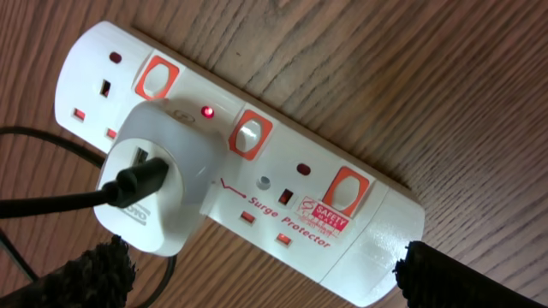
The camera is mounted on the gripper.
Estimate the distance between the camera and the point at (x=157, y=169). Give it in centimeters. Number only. 10.2
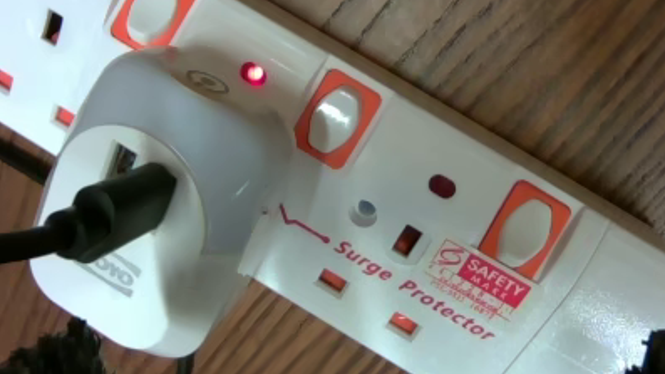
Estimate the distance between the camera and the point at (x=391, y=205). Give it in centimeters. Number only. 13.6
